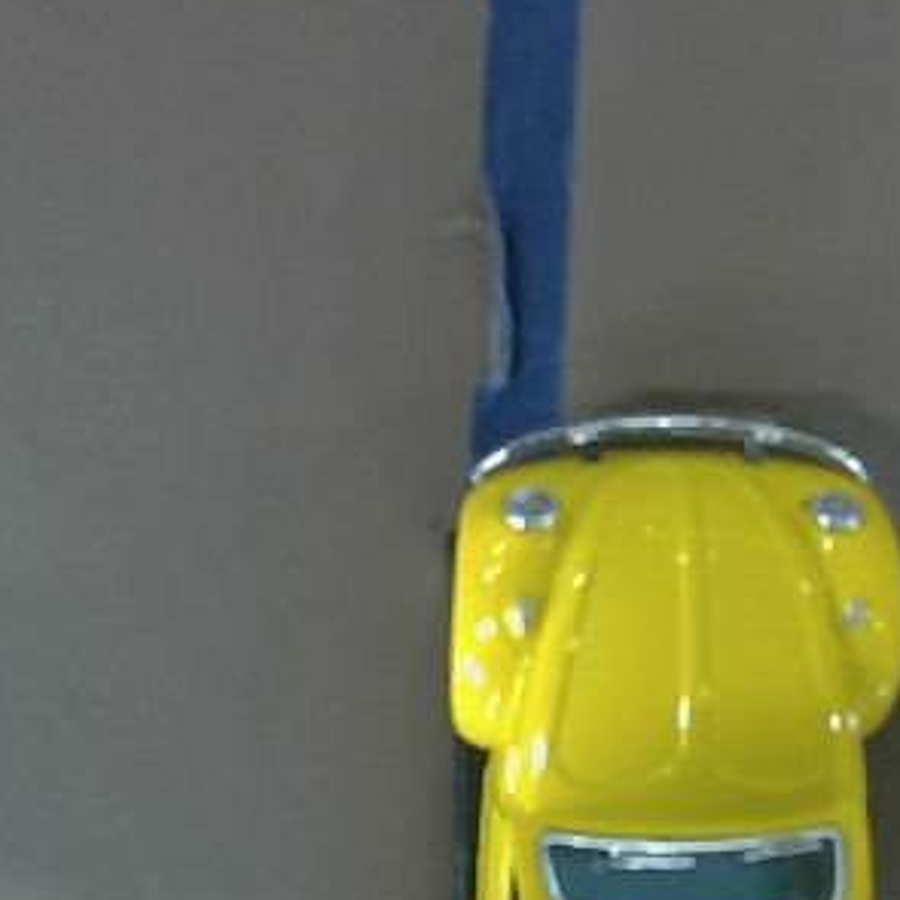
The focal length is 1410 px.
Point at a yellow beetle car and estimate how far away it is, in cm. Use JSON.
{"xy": [681, 593], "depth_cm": 13.5}
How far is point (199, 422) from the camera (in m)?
0.154
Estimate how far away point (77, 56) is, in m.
0.146
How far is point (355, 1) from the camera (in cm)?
14.6
